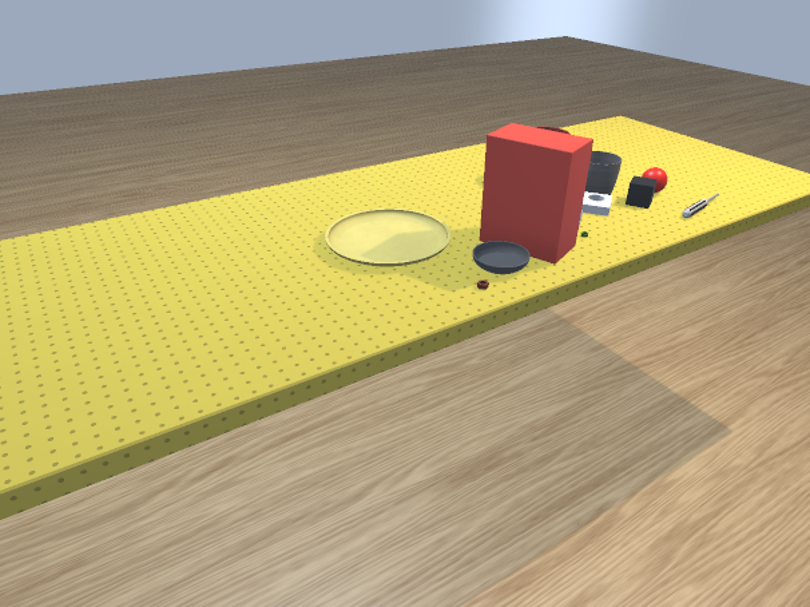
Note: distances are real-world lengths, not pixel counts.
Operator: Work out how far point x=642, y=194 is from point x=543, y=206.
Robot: 0.272 m
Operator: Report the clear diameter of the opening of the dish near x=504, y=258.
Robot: 0.072 m
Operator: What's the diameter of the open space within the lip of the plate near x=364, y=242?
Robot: 0.168 m
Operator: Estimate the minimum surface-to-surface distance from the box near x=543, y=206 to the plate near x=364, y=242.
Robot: 0.042 m
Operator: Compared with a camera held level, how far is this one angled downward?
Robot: 32°
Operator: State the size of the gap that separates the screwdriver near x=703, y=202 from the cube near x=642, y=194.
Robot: 0.051 m
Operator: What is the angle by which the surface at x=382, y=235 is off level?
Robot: 0°
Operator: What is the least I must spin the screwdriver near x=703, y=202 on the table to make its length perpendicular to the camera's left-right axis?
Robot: 47°
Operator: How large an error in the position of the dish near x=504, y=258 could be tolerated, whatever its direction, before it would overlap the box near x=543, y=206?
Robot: 0.007 m
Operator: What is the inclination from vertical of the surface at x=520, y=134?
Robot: 89°
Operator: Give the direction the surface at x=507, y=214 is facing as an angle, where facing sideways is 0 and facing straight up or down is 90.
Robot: 0°
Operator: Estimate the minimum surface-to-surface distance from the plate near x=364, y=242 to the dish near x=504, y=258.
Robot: 0.039 m
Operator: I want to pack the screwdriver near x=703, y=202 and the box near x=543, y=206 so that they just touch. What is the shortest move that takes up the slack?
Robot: 0.214 m
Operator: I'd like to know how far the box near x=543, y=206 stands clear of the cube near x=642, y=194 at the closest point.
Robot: 0.189 m
